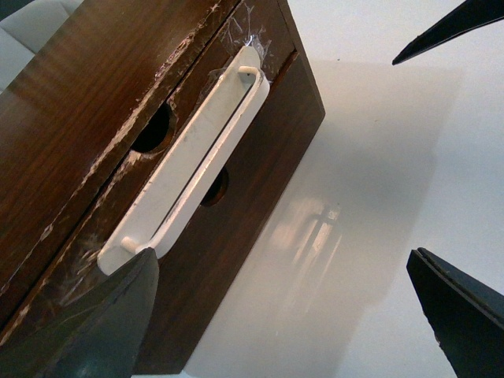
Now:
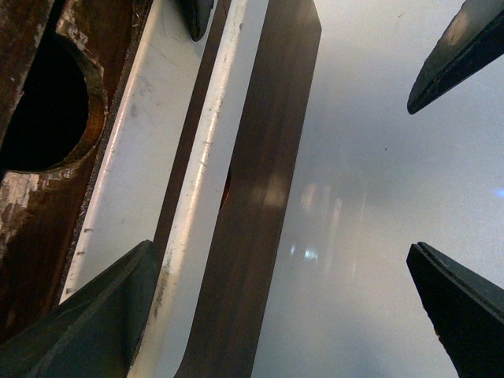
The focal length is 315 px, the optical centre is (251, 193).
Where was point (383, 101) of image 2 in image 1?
[349, 172]
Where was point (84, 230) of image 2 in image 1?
[149, 182]
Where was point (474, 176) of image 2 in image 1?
[386, 235]
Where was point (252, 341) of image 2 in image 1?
[212, 304]
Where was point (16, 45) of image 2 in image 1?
[152, 106]
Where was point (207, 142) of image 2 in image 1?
[210, 160]
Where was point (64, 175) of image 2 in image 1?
[149, 157]
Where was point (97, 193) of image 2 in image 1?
[159, 169]
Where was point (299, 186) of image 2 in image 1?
[277, 213]
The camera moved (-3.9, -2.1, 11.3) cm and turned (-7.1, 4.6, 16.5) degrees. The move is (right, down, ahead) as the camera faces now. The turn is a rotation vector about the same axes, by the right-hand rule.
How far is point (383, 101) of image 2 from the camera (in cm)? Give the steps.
Same point in image 1: (349, 172)
Lens distortion: small
Without the rotation = (349, 172) rotated by (7.1, -4.6, -16.5) degrees = (308, 110)
Shift in x = 308 - 383 = -75 px
Pixels from centre = 308 - 251 = 57 px
Depth = (focal length * move right - pixels from centre * move ahead) / shift = (315 * (-3.9) - 57 * 11.3) / (-75) = (-1228.5 - 644.1) / (-75) = -1872.6 / (-75) = 25.0 cm
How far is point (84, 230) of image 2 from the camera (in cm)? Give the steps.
Same point in image 1: (149, 182)
Lens distortion: small
Without the rotation = (149, 182) rotated by (7.1, -4.6, -16.5) degrees = (115, 177)
Shift in y = 177 - 230 = -53 px
Pixels from centre = 177 - 193 = -16 px
Depth = (focal length * move down - pixels from centre * move ahead) / shift = (315 * (-2.1) - (-16) * 11.3) / (-53) = (-661.5 - (-180.8)) / (-53) = -480.7 / (-53) = 9.1 cm
